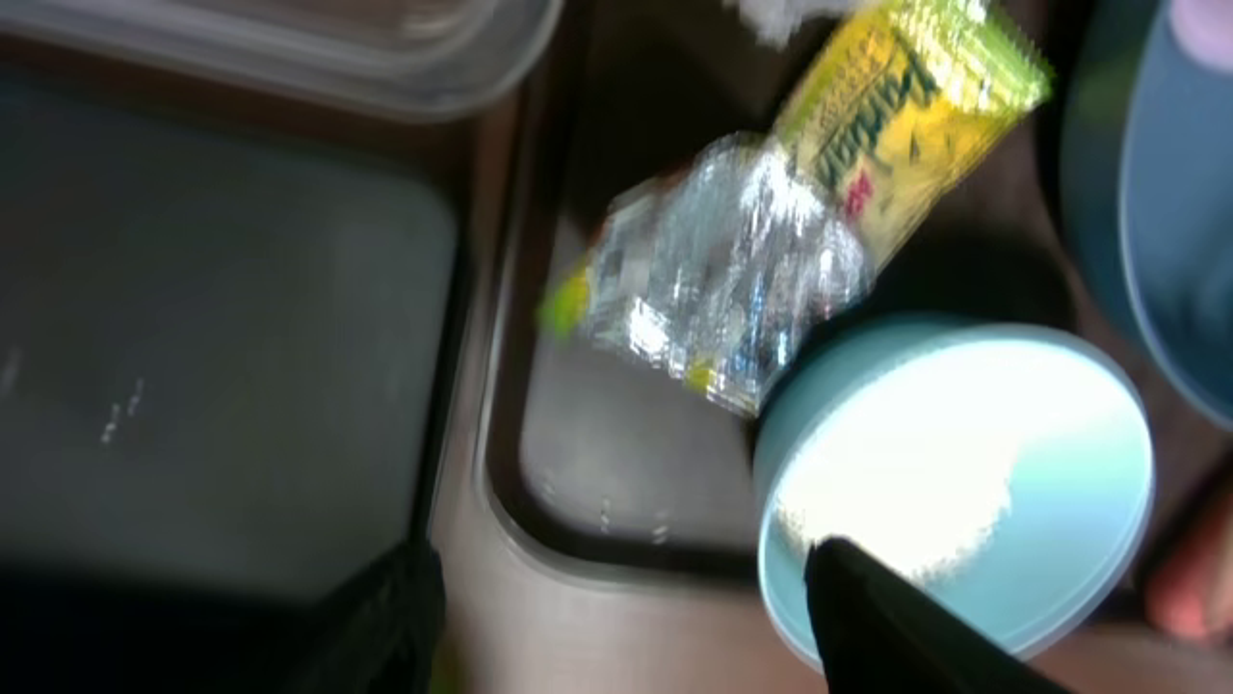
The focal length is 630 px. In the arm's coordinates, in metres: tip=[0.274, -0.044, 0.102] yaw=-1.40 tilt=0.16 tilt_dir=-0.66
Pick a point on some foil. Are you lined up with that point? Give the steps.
Foil: at (723, 290)
Where the gripper would land: (575, 334)
Offset right in the image ≈ 0.043 m
Offset up in the image ≈ 0.018 m
Image right, in the arm's axes = (cos(yaw), sin(yaw)) = (cos(-1.40), sin(-1.40)) = (0.170, -0.985)
Image up, in the arm's axes = (-sin(yaw), cos(yaw)) = (0.985, 0.170)
Move = offset right * image right + offset up * image up = 0.043 * (0.170, -0.985) + 0.018 * (0.985, 0.170) = (0.025, -0.039) m
New position = tip + move = (0.274, -0.044) + (0.025, -0.039) = (0.299, -0.083) m
Length of the move = sqrt(0.025^2 + (-0.039)^2) = 0.046 m
Lined up (within 0.02 m)? 0.046 >= 0.02, so no
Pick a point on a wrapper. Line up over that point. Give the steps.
Wrapper: at (906, 106)
Where the gripper would land: (575, 334)
Offset right in the image ≈ 0.097 m
Offset up in the image ≈ 0.069 m
Image right, in the arm's axes = (cos(yaw), sin(yaw)) = (cos(-1.40), sin(-1.40)) = (0.170, -0.985)
Image up, in the arm's axes = (-sin(yaw), cos(yaw)) = (0.985, 0.170)
Move = offset right * image right + offset up * image up = 0.097 * (0.170, -0.985) + 0.069 * (0.985, 0.170) = (0.084, -0.084) m
New position = tip + move = (0.274, -0.044) + (0.084, -0.084) = (0.358, -0.128) m
Length of the move = sqrt(0.084^2 + (-0.084)^2) = 0.119 m
Lined up to begin with (within 0.02 m)? 0.119 >= 0.02, so no
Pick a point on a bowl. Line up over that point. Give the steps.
Bowl: at (964, 480)
Where the gripper would land: (575, 334)
Offset right in the image ≈ 0.140 m
Offset up in the image ≈ -0.057 m
Image right, in the arm's axes = (cos(yaw), sin(yaw)) = (cos(-1.40), sin(-1.40)) = (0.170, -0.985)
Image up, in the arm's axes = (-sin(yaw), cos(yaw)) = (0.985, 0.170)
Move = offset right * image right + offset up * image up = 0.140 * (0.170, -0.985) + (-0.057) * (0.985, 0.170) = (-0.032, -0.148) m
New position = tip + move = (0.274, -0.044) + (-0.032, -0.148) = (0.242, -0.192) m
Length of the move = sqrt((-0.032)^2 + (-0.148)^2) = 0.151 m
Lined up to begin with (within 0.02 m)? 0.151 >= 0.02, so no
